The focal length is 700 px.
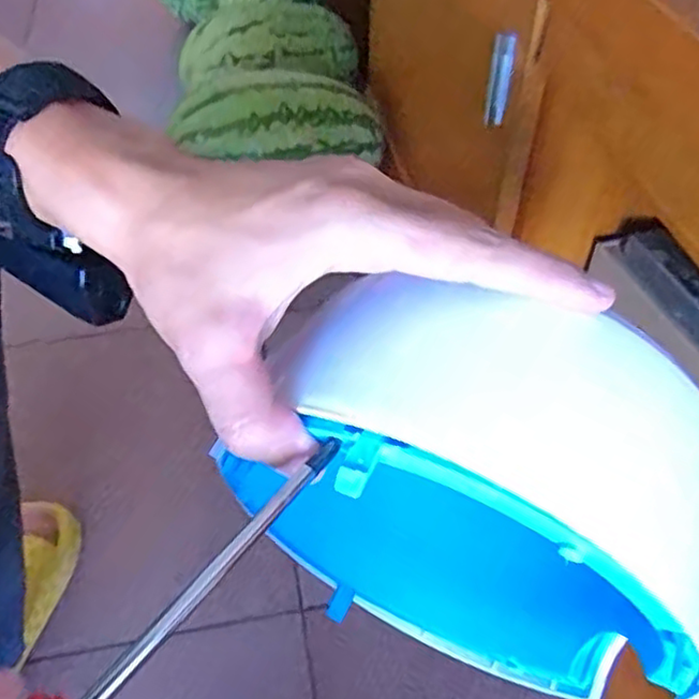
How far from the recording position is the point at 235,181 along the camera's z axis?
0.24 metres

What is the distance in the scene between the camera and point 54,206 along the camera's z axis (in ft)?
0.85

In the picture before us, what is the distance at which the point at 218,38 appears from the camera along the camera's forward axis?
109.6cm

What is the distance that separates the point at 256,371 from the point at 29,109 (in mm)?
131

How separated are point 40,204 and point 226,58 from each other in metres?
0.91

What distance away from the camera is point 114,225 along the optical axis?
248 millimetres

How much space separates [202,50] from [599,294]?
104.1cm

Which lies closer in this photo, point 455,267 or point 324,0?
point 455,267

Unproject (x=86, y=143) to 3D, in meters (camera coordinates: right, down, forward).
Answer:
(-0.096, -0.075, 0.254)

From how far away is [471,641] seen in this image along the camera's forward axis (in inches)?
13.43

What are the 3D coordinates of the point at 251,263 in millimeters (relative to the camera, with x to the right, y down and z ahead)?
(-33, -29, 232)

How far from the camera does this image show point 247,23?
1.11 metres

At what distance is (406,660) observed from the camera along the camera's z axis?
23.69 inches

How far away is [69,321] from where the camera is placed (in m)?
0.80

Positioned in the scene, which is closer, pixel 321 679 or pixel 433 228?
pixel 433 228

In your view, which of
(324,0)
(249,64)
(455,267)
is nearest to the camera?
(455,267)

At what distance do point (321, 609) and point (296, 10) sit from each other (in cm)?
95.3

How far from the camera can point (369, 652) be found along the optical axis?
0.61m

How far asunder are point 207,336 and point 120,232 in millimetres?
56

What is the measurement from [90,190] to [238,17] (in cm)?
98.7

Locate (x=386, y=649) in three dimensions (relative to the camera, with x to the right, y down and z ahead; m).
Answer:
(0.032, 0.260, 0.608)

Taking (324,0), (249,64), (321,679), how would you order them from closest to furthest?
1. (321,679)
2. (249,64)
3. (324,0)
